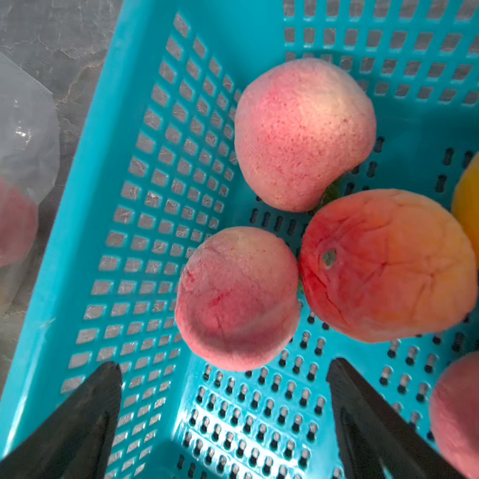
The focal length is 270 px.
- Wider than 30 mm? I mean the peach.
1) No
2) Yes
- 2)
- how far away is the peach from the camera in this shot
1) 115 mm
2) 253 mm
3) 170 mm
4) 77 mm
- 1)
